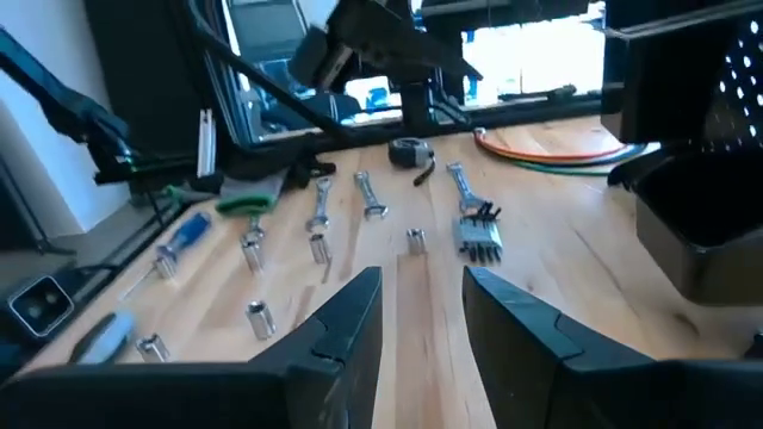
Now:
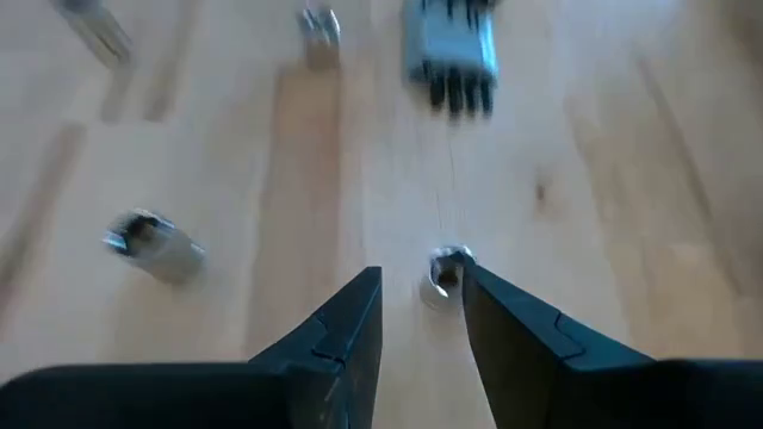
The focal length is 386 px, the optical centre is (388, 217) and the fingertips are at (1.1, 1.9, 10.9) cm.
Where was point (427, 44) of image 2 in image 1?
[465, 236]
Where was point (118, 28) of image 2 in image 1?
[327, 248]
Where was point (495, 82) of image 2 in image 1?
[500, 248]
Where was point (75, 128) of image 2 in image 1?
[310, 286]
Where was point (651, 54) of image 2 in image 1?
[581, 229]
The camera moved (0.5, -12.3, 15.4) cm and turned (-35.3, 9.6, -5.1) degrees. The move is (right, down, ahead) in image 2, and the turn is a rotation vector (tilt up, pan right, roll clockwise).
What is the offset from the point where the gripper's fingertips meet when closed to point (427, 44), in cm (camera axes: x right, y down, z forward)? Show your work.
Same point in image 1: (465, 236)
Lens distortion: small
Without the rotation = (465, 236) rotated by (35.3, -9.6, 5.1) degrees = (415, -21)
Parallax in y = -21 − 44 = -65 px
Pixels from centre = -21 − 217 = -238 px
Depth = (focal length × move down − pixels from centre × move ahead) ÷ parallax = (386 × (-12.3) − (-238) × 15.4) ÷ (-65) = (-4747.8 − (-3665.2)) ÷ (-65) = -1082.6 ÷ (-65) = 16.7 cm
Right of the camera = (x − centre x) × depth ÷ focal length = (427 − 388) × 16.7 ÷ 386 = 1.7 cm
Down from the camera = (y − centre y) × depth ÷ focal length = (44 − 217) × 16.7 ÷ 386 = -7.5 cm
Offset = (right, down, depth) − fingertips = (1.7, -7.5, 16.7) − (1.1, 1.9, 10.9) = (0.6, -9.4, 5.8) cm
Between the fingers? no
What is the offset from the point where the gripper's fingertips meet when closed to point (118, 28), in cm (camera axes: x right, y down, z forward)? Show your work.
Same point in image 1: (327, 248)
Lens distortion: small
Without the rotation = (327, 248) rotated by (35.3, -9.6, 5.1) degrees = (249, -29)
Parallax in x = 249 − 118 = 131 px
Pixels from centre = 249 − 388 = -139 px
Depth = (focal length × move right − pixels from centre × move ahead) ÷ parallax = (386 × 0.5 − (-139) × 15.4) ÷ 131 = (193 − (-2140.6)) ÷ 131 = 2333.6 ÷ 131 = 17.8 cm
Right of the camera ≈ -12.6 cm
Down from the camera ≈ -8.9 cm
Offset = (right, down, depth) − fingertips = (-12.6, -8.9, 17.8) − (1.1, 1.9, 10.9) = (-13.7, -10.8, 6.9) cm
Between the fingers? no
